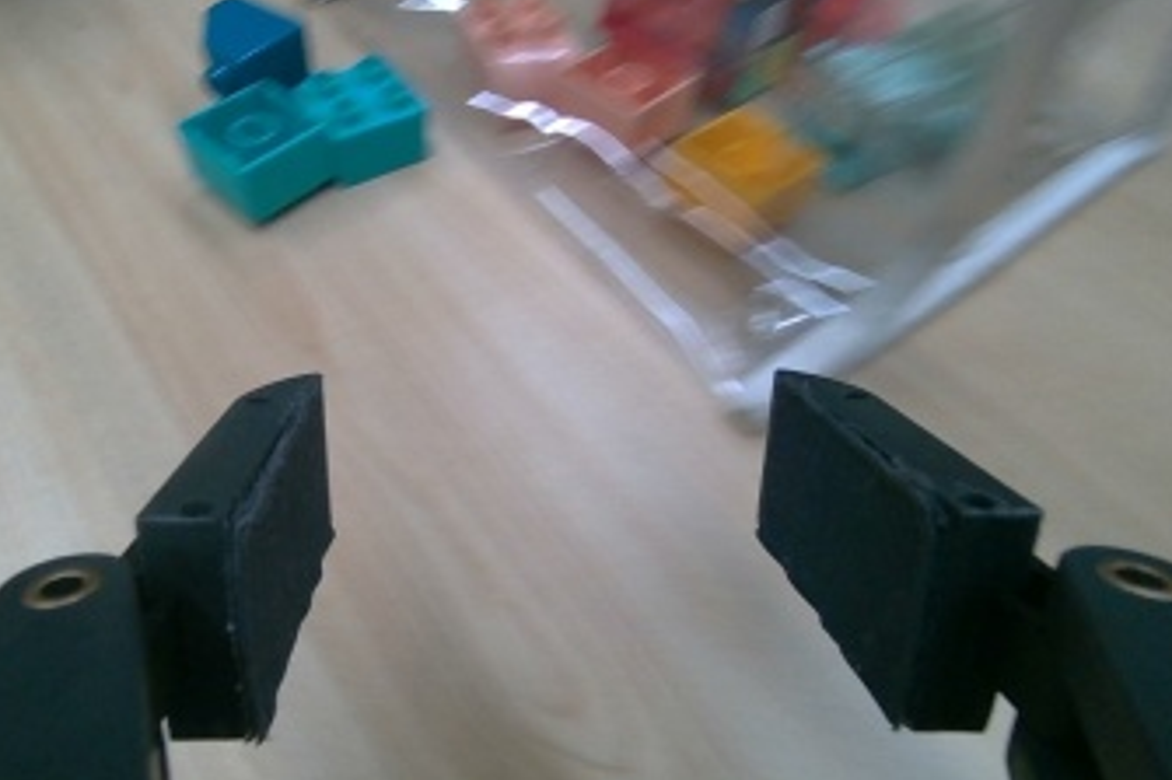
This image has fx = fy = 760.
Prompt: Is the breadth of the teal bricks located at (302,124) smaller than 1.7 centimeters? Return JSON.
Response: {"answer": false}

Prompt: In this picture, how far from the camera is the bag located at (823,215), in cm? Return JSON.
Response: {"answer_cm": 23.5}

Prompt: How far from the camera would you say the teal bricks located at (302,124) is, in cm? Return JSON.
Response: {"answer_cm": 22.6}

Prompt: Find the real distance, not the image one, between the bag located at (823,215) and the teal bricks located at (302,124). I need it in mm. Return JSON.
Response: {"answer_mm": 161}

